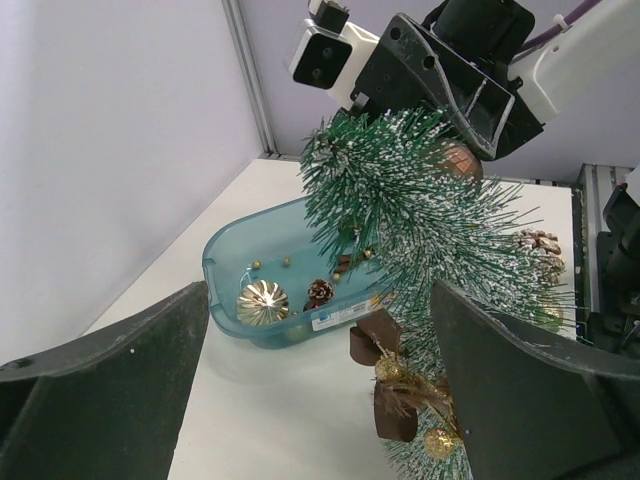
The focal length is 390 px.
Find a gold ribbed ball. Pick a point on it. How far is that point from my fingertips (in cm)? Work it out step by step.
Where the fingertips would meet: pixel (318, 289), depth: about 14.9 cm
Gold ribbed ball: pixel (441, 442), depth: about 19.3 cm
Ahead = object depth - fingertip depth = 19.3 - 14.9 = 4.4 cm
Right of the fingertips: about 6.1 cm
Down from the fingertips: about 8.2 cm
Straight-line distance = sqrt(ahead^2 + right^2 + down^2) = sqrt(4.4^2 + 6.1^2 + 8.2^2) = 11.1 cm
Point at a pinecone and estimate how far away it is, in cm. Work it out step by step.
Position in the image: (321, 290)
Edges: (315, 302), (326, 281)
Size in pixels = sqrt((326 - 315)^2 + (302 - 281)^2) = 24 px
Physical size: about 3.6 cm
Distance = focal length * physical size / size in pixels = 390 * 3.6 / 24 = 58.5 cm
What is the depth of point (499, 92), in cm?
27.0
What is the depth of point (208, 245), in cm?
62.4
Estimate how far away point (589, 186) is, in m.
0.719
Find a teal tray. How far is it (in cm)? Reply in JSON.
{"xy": [270, 235], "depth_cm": 68.6}
